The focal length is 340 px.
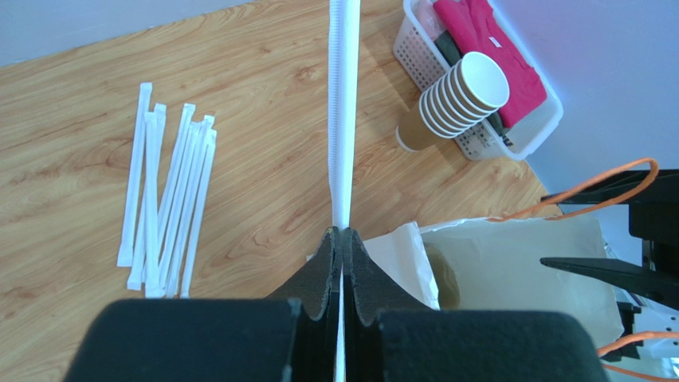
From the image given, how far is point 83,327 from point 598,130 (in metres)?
0.90

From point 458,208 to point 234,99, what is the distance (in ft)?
1.41

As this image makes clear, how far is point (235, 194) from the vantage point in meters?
0.47

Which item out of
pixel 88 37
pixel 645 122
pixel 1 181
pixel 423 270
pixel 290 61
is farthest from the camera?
pixel 645 122

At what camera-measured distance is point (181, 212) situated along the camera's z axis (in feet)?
1.40

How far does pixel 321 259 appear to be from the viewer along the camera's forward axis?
106 mm

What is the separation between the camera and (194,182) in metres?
0.44

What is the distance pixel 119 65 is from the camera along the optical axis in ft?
1.47

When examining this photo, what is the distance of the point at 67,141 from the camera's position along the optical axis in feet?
1.31

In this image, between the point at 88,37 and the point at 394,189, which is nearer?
the point at 88,37

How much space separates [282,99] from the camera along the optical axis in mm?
542

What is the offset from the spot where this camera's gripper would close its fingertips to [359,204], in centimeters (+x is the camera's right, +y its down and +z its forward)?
(2.5, -0.3, 39.8)

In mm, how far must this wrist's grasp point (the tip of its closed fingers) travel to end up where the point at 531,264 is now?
323

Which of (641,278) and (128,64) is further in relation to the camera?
(128,64)

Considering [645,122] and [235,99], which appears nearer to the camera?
[235,99]

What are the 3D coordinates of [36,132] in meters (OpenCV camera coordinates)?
(-0.352, -0.070, 0.388)

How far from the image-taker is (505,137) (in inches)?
25.37

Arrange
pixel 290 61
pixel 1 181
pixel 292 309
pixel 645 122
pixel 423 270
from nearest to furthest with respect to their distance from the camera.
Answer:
pixel 292 309
pixel 423 270
pixel 1 181
pixel 290 61
pixel 645 122

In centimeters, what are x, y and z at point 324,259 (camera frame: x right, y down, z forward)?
(-0.6, 2.0, 10.6)

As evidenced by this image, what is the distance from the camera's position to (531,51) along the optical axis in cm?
70.5

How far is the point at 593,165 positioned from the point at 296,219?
0.66 m

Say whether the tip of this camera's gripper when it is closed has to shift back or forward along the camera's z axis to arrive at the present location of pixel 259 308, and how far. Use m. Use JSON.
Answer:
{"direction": "back", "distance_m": 0.116}

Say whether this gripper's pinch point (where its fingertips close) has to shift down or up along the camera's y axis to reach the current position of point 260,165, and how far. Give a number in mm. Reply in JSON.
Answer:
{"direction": "up", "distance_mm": 59}

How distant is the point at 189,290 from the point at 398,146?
0.41 metres

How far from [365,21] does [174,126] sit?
428 millimetres

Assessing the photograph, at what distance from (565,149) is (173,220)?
0.79m

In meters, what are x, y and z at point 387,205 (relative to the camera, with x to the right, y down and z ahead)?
(0.070, 0.019, 0.570)
